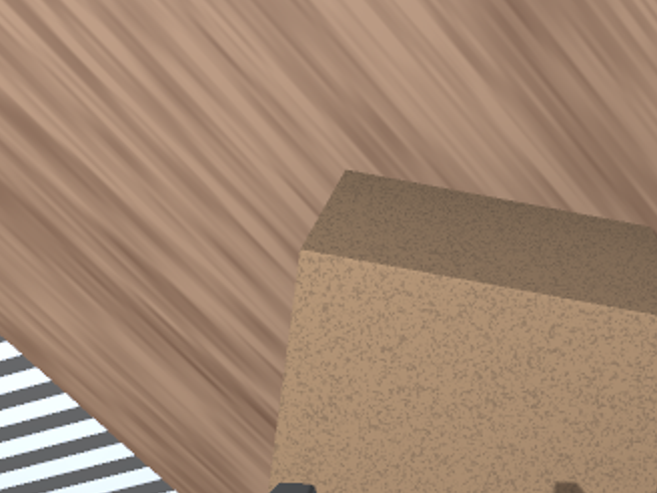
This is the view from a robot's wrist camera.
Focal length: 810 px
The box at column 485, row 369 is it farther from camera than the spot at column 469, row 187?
No
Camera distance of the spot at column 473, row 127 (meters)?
Maybe 0.280 m.
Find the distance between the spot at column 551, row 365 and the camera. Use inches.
8.5 in.
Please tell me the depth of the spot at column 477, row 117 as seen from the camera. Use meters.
Around 0.278 m.
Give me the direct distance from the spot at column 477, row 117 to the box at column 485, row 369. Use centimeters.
They're about 9.9 cm apart.
